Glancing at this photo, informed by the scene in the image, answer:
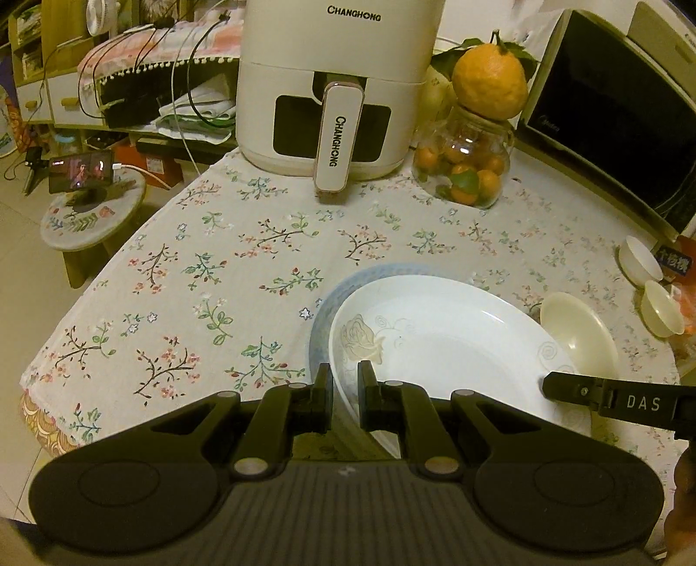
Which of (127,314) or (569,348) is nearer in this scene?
(127,314)

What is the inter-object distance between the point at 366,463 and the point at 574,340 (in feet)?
1.071

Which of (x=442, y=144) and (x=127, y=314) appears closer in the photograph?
(x=127, y=314)

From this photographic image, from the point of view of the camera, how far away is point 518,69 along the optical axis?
0.871ft

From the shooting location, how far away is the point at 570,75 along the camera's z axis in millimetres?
311

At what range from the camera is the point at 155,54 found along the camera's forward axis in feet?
1.623

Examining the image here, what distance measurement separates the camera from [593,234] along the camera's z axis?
48.1 centimetres

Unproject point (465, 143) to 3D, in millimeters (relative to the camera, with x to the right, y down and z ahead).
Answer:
(154, -196, 363)

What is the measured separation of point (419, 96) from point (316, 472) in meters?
0.398

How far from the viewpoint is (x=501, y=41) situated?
255mm

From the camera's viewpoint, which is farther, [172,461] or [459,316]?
[459,316]

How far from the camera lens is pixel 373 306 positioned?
7.92 inches

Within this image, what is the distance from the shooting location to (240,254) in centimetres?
28.5

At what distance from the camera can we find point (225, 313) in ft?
0.800

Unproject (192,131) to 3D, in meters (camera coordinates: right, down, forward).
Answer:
(-0.350, -0.377, 0.611)

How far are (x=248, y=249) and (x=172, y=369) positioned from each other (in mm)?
132

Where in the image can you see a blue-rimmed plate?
[343, 283]

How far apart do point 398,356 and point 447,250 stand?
18.9 centimetres
